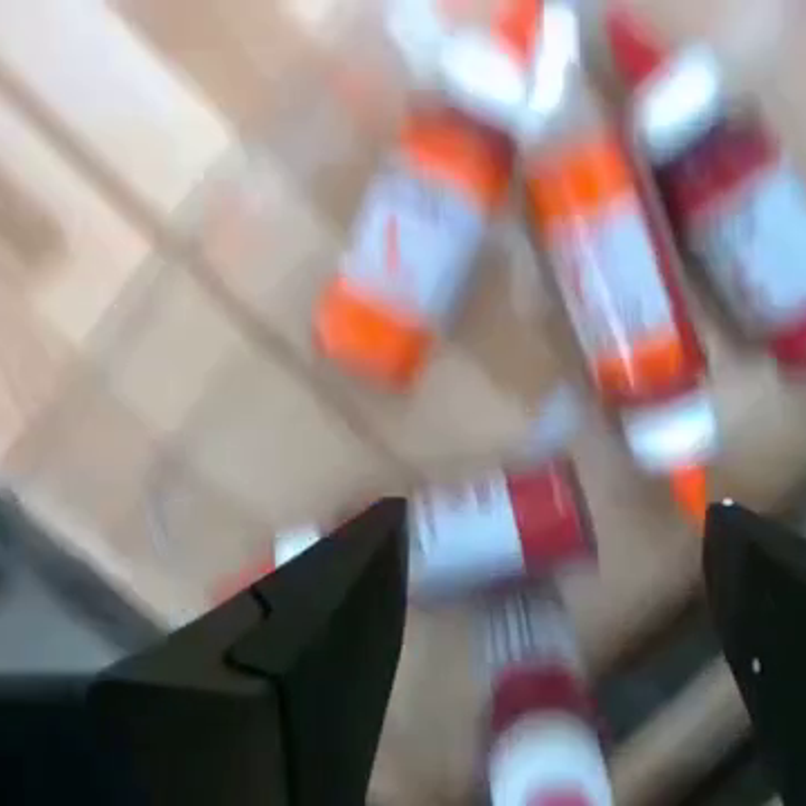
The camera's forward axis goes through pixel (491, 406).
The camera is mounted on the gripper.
Along the camera's axes (x right, y down, z forward), how many inches is the small bottle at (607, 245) from the gripper's fingertips in x, in y, and in z? Make each value positive if it lies on that axis's positive side of the fingertips.
0.9, -2.5, 3.7
